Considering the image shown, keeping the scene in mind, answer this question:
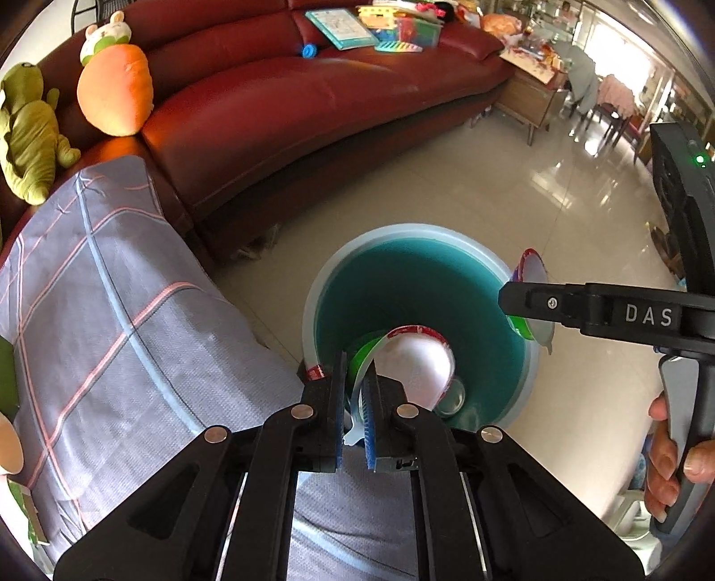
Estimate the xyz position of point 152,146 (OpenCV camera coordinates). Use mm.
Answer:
(-421, -308, 414)

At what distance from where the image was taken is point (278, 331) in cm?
66.4

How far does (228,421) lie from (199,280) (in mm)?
143

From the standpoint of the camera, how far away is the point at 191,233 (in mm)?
487

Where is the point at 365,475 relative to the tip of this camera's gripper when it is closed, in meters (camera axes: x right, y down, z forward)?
(0.009, 0.068, -0.002)

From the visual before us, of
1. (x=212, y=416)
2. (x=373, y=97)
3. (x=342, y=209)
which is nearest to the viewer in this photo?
(x=212, y=416)

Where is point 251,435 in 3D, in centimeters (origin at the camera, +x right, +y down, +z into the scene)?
(-3.0, 4.5, 7.2)

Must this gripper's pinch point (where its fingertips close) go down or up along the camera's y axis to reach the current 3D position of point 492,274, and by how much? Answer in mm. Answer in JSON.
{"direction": "up", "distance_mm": 52}

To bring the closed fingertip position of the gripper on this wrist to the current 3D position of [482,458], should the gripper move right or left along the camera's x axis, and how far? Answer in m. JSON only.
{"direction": "right", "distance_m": 0.036}

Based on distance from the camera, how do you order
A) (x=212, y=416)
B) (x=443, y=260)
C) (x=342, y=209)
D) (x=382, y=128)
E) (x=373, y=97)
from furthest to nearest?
(x=342, y=209) → (x=382, y=128) → (x=373, y=97) → (x=443, y=260) → (x=212, y=416)

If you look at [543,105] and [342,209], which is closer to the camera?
[342,209]

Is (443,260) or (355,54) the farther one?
(355,54)

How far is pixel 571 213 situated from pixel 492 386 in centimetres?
126.1

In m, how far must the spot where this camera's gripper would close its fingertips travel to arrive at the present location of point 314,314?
0.107

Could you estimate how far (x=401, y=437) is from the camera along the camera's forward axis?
7.2 cm

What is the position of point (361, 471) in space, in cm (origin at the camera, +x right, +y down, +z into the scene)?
(0.7, 10.1, 13.0)

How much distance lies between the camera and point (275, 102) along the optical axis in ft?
1.543

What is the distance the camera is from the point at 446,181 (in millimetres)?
969

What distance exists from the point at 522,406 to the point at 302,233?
0.734 metres

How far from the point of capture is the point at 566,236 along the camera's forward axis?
894 millimetres

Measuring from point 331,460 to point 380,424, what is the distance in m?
0.019

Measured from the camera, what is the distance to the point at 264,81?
519 millimetres

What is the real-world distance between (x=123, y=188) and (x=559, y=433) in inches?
43.93

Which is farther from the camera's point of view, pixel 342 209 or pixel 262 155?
pixel 342 209

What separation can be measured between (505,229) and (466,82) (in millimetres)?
632

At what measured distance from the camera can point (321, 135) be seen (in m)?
0.536

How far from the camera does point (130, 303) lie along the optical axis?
0.165 m
